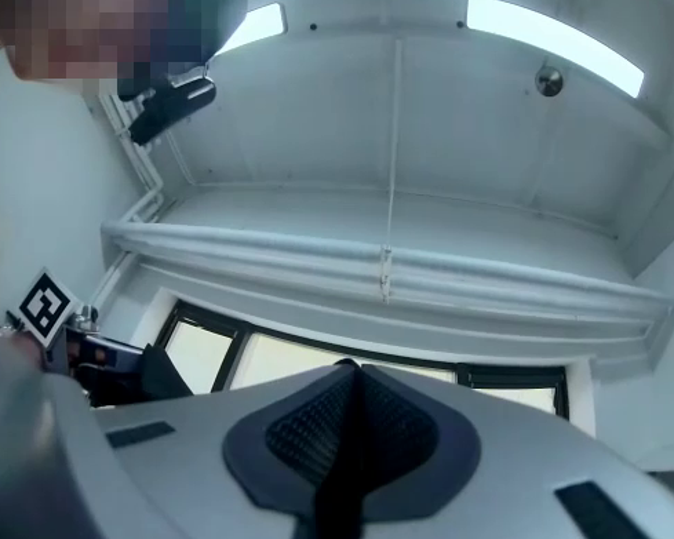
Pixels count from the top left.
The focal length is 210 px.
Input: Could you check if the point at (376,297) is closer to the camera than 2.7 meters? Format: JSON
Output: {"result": true}
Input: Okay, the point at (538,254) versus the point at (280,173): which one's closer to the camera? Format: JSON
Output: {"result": "point at (538,254)"}
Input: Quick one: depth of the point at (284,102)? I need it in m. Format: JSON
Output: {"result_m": 1.56}
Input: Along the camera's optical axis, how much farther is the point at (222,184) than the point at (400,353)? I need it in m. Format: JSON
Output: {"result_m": 0.94}
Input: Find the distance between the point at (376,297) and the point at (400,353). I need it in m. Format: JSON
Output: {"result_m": 0.47}
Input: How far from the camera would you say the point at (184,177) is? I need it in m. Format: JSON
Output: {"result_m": 2.54}
